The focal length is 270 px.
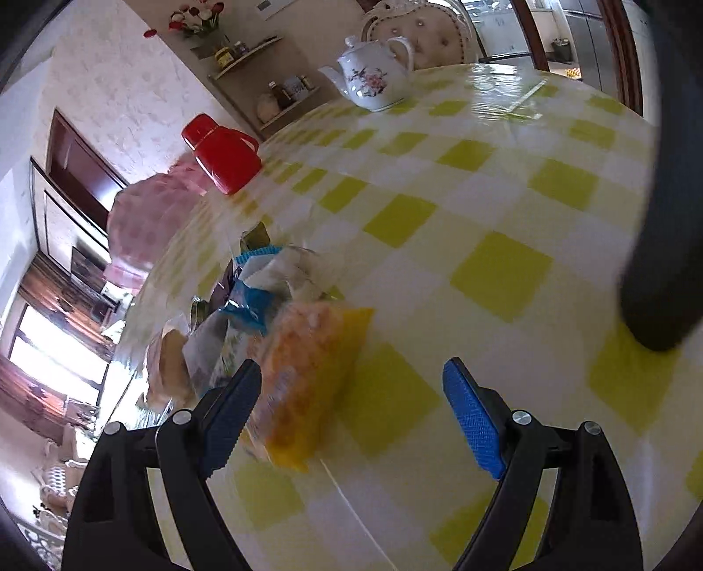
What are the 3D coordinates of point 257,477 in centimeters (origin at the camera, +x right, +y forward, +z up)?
(-7.2, 16.0, -14.1)

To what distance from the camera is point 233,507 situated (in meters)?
0.150

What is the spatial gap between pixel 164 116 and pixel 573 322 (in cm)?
162.7

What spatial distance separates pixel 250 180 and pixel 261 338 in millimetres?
551

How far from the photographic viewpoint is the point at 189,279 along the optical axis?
457mm

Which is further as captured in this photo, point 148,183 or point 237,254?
point 148,183

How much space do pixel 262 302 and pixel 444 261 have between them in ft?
0.513

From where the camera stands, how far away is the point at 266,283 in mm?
221

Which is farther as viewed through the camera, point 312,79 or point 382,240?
point 312,79

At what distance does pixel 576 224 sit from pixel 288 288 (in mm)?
230

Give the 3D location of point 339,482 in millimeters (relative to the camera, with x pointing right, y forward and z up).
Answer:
(-8, 134, -116)

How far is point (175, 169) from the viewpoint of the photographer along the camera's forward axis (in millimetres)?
1125

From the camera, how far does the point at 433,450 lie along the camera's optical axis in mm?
122

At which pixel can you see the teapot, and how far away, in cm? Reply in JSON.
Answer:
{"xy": [374, 79], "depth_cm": 37.7}

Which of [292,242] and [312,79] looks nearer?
[292,242]

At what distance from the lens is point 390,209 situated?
25.2cm

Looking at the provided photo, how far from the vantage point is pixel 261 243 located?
0.326 meters

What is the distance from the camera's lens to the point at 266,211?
16.49 inches
